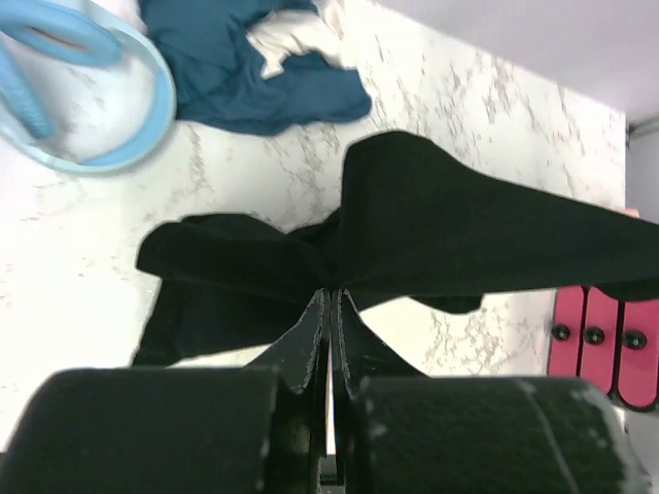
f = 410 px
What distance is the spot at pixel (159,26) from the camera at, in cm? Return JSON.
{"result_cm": 47}
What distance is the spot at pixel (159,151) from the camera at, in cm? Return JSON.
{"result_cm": 51}
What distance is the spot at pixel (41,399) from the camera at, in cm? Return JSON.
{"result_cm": 3}
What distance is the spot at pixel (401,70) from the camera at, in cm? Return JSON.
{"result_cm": 66}
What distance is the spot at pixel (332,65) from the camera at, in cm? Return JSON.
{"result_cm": 58}
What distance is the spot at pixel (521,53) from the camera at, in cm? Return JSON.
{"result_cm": 73}
